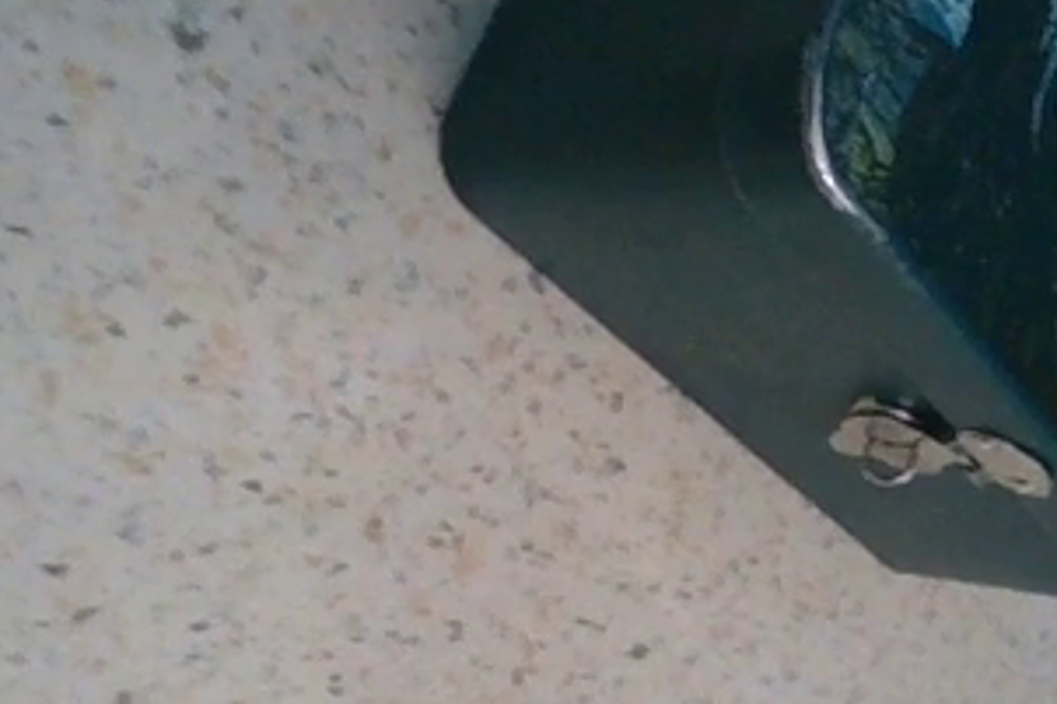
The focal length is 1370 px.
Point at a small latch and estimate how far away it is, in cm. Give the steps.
Pixel: (936, 450)
Edges: (835, 433), (1048, 472)
Size in the image = √((1048 - 835)² + (472 - 433)²) = 217 px
Physical size ≈ 3.8 cm
Distance = focal length × physical size / size in the image = 1370 × 3.8 / 217 = 24.0 cm
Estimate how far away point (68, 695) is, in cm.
18.2
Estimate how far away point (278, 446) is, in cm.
20.1
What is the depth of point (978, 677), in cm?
35.3
